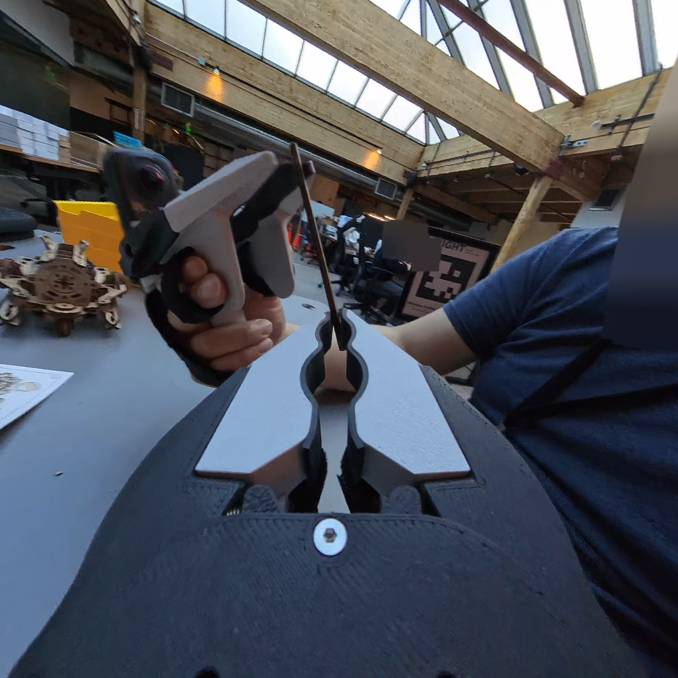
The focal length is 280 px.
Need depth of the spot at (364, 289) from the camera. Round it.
125 inches or so.

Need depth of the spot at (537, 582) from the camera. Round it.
2 inches or so.

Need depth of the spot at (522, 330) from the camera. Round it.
14 inches or so.

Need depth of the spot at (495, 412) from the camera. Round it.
14 inches or so.

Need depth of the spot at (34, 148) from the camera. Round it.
88 inches or so.

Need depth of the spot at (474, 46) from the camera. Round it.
195 inches or so.

